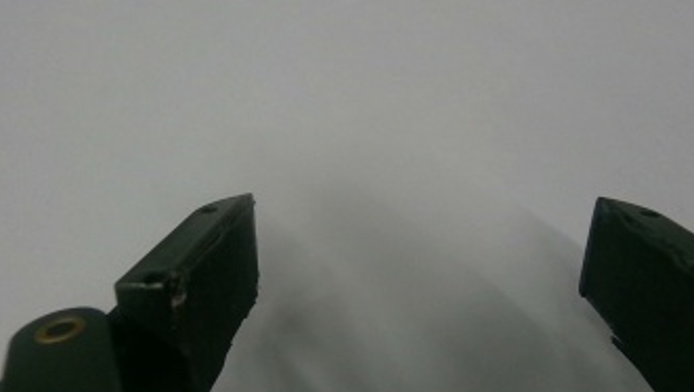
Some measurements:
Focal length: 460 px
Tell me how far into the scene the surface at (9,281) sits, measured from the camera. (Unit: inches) Looks like 4.8 in.
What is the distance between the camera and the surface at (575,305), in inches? I'd say 4.8 in.
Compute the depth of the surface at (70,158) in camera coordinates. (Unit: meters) Roughly 0.144 m.
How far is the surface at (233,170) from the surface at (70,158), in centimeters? About 5.0 cm apart.
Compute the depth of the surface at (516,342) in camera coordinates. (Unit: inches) It's roughly 4.6 in from the lens.
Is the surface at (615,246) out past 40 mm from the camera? yes
